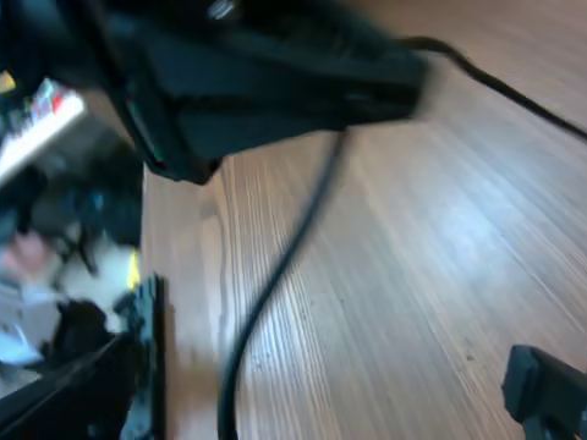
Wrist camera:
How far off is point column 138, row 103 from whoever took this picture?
12.7 cm.

